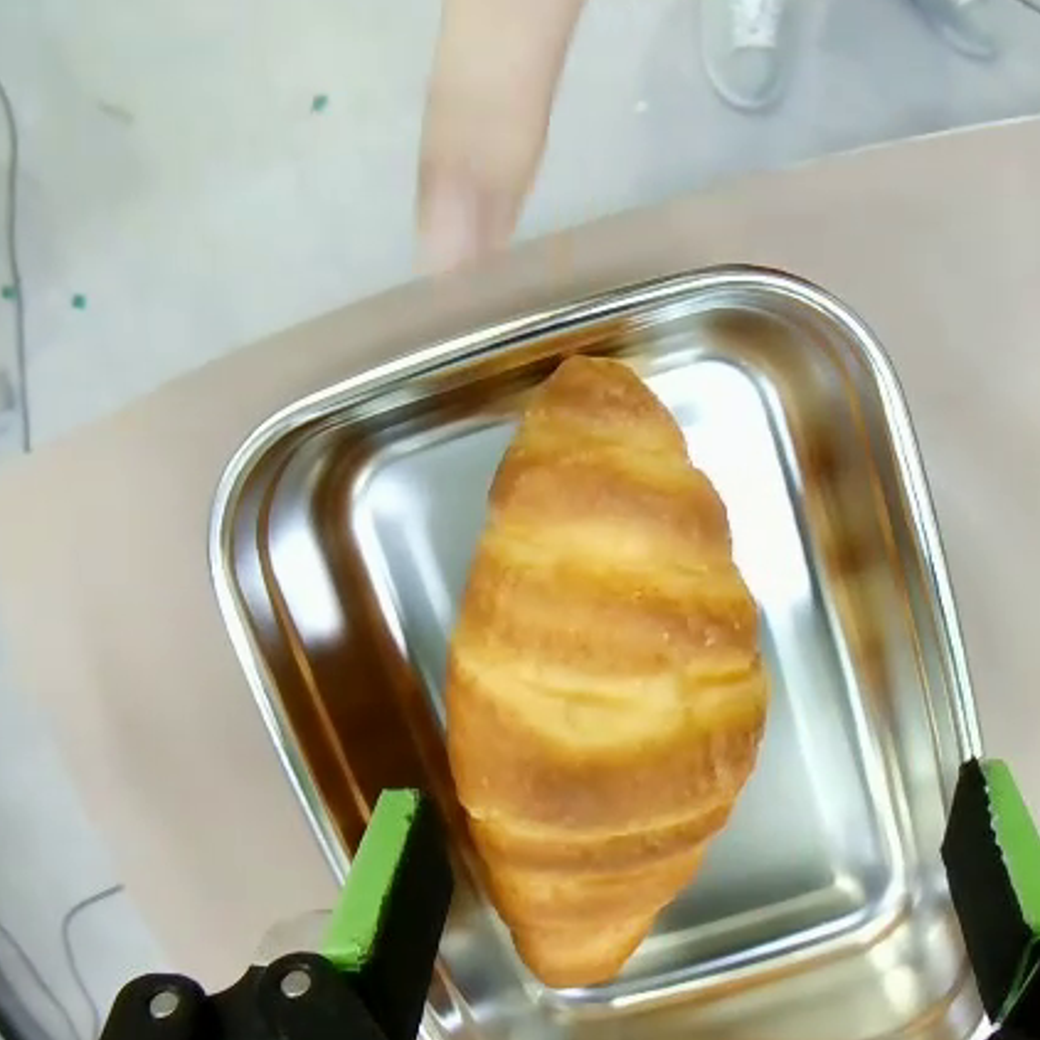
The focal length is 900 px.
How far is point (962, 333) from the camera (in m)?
0.196
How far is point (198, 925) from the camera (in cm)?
22.9
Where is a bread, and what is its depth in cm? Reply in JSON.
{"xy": [605, 698], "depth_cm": 16.4}
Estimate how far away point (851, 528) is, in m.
0.195
